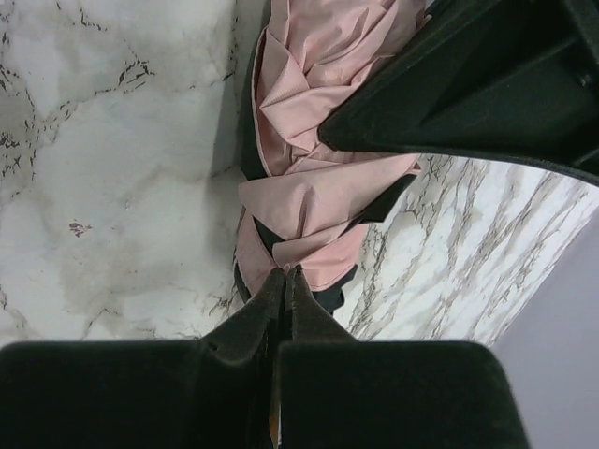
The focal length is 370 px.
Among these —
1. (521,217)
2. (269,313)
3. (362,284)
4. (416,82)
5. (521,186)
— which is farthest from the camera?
(521,217)

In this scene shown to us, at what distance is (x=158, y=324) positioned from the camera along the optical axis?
206mm

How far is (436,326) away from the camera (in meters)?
0.424

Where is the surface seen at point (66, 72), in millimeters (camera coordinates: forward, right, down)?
(123, -80, -52)

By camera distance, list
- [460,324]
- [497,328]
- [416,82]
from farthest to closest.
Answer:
[497,328] → [460,324] → [416,82]

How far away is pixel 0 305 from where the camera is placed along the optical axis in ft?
0.510

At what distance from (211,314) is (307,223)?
114mm

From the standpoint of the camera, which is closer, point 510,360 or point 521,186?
point 521,186

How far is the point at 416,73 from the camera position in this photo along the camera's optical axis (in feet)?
0.392

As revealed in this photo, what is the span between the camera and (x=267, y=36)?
5.16 inches

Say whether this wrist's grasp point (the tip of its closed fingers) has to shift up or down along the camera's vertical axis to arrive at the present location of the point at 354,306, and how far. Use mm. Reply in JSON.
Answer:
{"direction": "down", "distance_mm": 46}

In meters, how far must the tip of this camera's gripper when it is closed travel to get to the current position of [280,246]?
0.012

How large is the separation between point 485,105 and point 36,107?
0.151 metres

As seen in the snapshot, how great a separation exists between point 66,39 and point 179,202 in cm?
7.5

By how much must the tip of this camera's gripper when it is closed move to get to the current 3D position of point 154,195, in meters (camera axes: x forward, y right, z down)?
(0.014, -0.060, -0.034)

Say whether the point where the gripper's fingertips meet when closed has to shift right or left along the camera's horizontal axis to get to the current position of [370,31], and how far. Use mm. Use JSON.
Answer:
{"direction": "right", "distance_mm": 28}

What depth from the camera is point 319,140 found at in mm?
138

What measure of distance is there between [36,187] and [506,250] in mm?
422

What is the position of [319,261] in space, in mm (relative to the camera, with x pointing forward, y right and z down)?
(152, 7, 14)

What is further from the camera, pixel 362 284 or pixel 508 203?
pixel 508 203

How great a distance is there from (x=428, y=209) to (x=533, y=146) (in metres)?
0.155

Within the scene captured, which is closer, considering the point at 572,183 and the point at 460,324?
the point at 572,183

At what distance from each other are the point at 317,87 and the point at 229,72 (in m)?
0.046

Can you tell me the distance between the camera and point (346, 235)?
0.156m

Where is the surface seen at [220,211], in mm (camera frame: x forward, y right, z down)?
(186, -41, -7)

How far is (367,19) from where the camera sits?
0.380 feet

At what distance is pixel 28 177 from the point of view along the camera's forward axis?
0.442 feet
